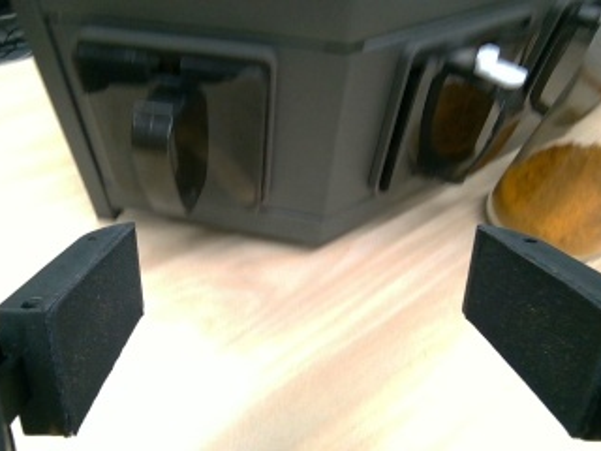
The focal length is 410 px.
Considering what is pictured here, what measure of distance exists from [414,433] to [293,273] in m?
0.08

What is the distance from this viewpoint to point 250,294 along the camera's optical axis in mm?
189

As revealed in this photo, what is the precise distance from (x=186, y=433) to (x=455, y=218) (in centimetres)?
18.0

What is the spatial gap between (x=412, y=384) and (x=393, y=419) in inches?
0.69

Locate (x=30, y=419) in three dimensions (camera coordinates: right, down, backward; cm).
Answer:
(-4.4, 3.2, -6.3)

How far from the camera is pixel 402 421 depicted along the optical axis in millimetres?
156

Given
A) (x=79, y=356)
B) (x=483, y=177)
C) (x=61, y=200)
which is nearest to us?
(x=79, y=356)

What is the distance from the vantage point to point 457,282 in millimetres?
207

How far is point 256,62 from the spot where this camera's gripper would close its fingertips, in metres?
0.07

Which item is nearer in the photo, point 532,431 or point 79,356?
point 79,356

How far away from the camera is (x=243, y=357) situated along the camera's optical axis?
0.17 m

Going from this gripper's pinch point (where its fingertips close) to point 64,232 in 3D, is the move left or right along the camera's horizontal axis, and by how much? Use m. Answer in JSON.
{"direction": "left", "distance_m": 0.125}

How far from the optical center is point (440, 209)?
245 millimetres

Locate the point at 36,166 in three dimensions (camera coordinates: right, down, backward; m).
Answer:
(-0.168, -0.038, -0.243)

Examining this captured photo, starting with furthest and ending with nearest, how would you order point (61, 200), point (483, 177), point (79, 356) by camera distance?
point (483, 177)
point (61, 200)
point (79, 356)

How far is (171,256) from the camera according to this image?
20.1 cm

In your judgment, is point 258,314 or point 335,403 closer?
point 335,403

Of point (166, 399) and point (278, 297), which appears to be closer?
point (166, 399)

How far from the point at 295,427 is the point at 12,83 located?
1.147ft

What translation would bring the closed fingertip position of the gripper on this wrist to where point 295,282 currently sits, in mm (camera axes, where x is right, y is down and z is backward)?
(-3, 21, -83)

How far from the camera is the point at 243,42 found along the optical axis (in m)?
0.14

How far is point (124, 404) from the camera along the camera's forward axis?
149 mm

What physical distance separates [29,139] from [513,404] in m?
0.31

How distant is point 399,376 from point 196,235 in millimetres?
119

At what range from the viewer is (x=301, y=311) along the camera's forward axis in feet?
0.61

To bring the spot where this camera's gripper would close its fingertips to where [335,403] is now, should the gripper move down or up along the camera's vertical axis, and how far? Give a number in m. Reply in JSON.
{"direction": "down", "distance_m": 0.062}

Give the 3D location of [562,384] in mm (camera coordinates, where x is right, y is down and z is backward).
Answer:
(45, 27, -74)
